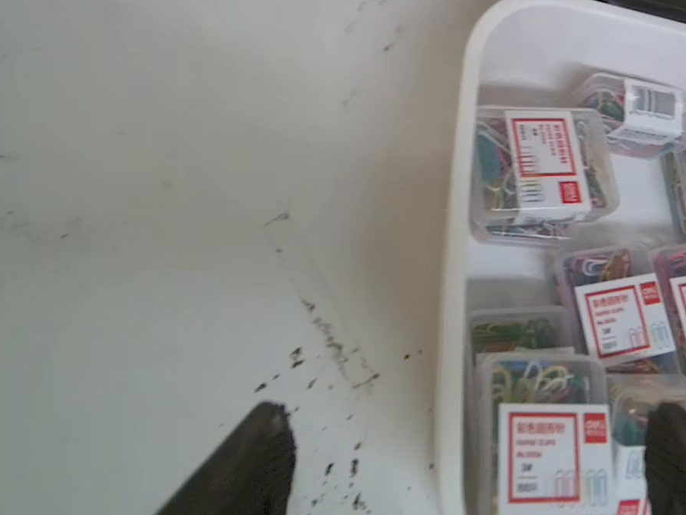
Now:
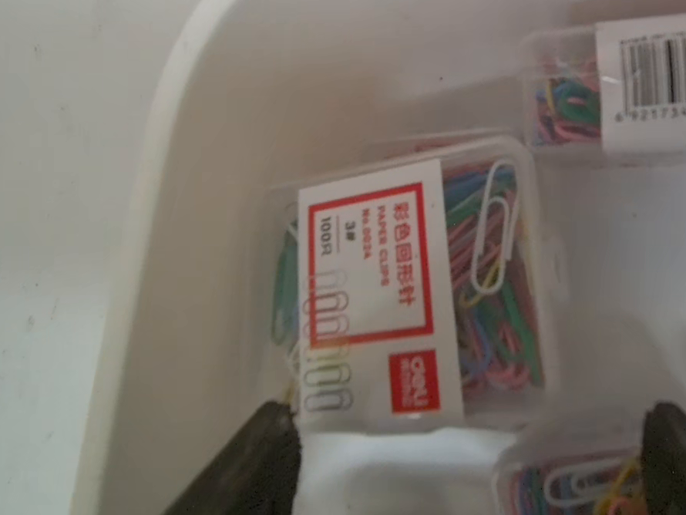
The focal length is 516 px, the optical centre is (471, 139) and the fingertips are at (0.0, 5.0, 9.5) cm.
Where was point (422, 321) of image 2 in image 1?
[571, 170]
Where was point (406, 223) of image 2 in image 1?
[560, 133]
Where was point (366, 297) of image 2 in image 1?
[545, 159]
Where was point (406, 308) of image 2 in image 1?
[563, 164]
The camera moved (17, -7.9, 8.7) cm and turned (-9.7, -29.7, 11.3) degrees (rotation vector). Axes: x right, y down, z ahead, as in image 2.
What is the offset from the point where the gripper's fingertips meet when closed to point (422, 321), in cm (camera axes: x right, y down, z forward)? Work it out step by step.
In image 1: (571, 170)
Lens distortion: small
Corrected for the turn = (571, 170) rotated by (9.7, 29.7, -11.3) degrees = (911, 18)
Shift in x = 911 − 422 = 489 px
Pixels from centre = 911 − 471 = 440 px
Depth = (focal length × move right − pixels from centre × move ahead) ÷ shift = (516 × 17 − 440 × 8.7) ÷ 489 = (8772 − 3828) ÷ 489 = 4944 ÷ 489 = 10.1 cm
Right of the camera ≈ -1.0 cm
Down from the camera ≈ 3.3 cm
Offset = (right, down, depth) − fingertips = (-1.0, 3.3, 10.1) − (0.0, 5.0, 9.5) = (-1.0, -1.7, 0.6) cm
Between the fingers? maybe
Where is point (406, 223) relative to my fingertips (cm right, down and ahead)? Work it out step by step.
In image 1: (560, 133)
Lens distortion: small
Corrected for the turn = (560, 133) rotated by (9.7, 29.7, -11.3) degrees = (887, -26)
Shift in x = 887 − 406 = 481 px
Pixels from centre = 887 − 471 = 416 px
Depth = (focal length × move right − pixels from centre × move ahead) ÷ shift = (516 × 17 − 416 × 8.7) ÷ 481 = (8772 − 3619.2) ÷ 481 = 5152.8 ÷ 481 = 10.7 cm
Right of the camera ≈ -1.4 cm
Down from the camera ≈ 1.6 cm
Offset = (right, down, depth) − fingertips = (-1.4, 1.6, 10.7) − (0.0, 5.0, 9.5) = (-1.4, -3.4, 1.2) cm
Between the fingers? no
